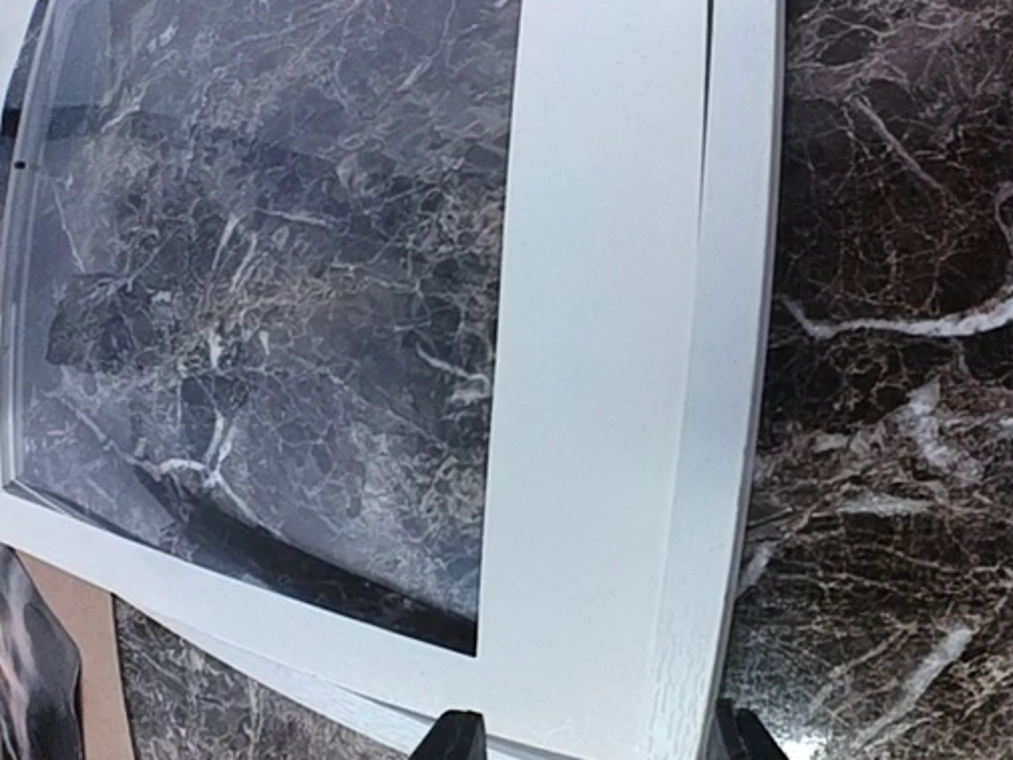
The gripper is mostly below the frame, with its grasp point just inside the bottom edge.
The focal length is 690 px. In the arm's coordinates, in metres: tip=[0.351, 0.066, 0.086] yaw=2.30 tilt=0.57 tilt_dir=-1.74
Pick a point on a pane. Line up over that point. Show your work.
Pane: at (254, 254)
Going straight down, the gripper lands at: (703, 611)
Error right in the image ≈ -0.162 m
Error up in the image ≈ 0.101 m
Image right, in the arm's axes = (cos(yaw), sin(yaw)) = (cos(2.30), sin(2.30)) = (-0.666, 0.746)
Image up, in the arm's axes = (-sin(yaw), cos(yaw)) = (-0.746, -0.666)
Move = error right × image right + error up × image up = -0.162 × (-0.666, 0.746) + 0.101 × (-0.746, -0.666) = (0.033, -0.188) m
Target = tip + move = (0.351, 0.066) + (0.033, -0.188) = (0.384, -0.122) m
Length of the move = √(0.033² + (-0.188)²) = 0.191 m
Lined up already (within 0.02 m)? 0.191 ≥ 0.02, so no
